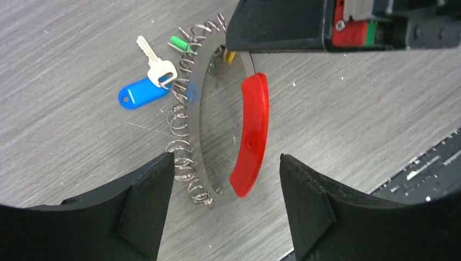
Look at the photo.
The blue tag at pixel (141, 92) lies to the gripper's left.
